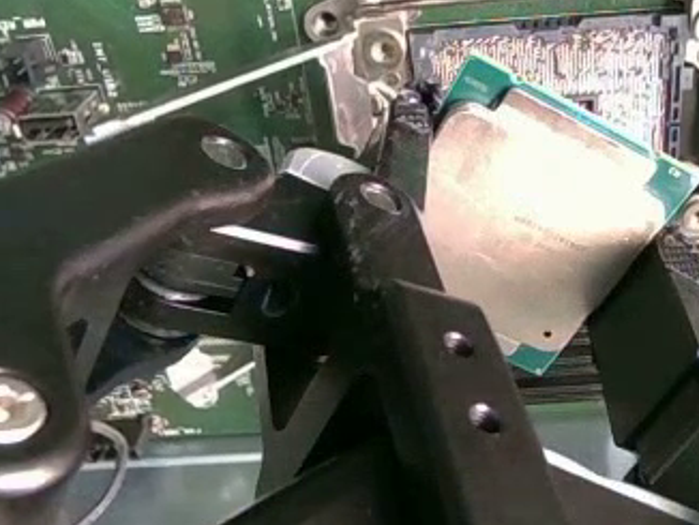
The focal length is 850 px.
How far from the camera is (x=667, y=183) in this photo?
13.6 centimetres

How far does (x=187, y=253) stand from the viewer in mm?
109

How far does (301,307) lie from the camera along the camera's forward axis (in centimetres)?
11.6

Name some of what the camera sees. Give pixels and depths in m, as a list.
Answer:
- cpu [543,200]: 0.139 m

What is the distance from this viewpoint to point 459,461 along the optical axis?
74mm

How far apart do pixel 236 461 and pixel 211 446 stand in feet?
0.034

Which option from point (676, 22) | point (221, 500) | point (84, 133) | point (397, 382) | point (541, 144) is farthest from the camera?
point (221, 500)

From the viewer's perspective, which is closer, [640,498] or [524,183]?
[640,498]

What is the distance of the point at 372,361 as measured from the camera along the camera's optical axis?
0.297 ft

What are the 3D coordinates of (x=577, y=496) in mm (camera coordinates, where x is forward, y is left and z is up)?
(83, -23, -23)

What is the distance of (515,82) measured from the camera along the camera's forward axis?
0.138 meters

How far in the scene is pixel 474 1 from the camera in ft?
0.571

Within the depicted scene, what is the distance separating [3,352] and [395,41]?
122 mm

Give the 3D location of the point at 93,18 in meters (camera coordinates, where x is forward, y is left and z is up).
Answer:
(0.190, 0.054, 0.052)

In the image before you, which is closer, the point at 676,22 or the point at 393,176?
the point at 393,176

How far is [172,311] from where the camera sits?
112mm

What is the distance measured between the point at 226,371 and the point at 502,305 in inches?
4.44
